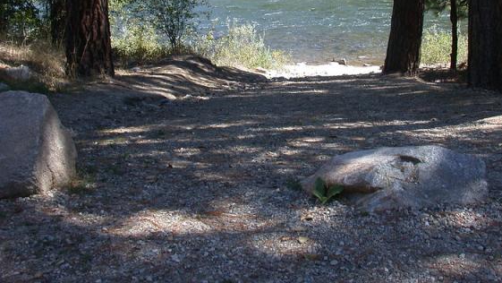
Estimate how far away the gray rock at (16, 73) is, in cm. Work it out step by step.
Edge pixels: (0, 73), (32, 73)
Real size ≈ 40.8 cm
Size in pixels = 32 - 0 = 32 px
Focal length ≈ 600 px
Depth = focal length * real size / size in pixels = 600 * 40.8 / 32 = 765.0 cm
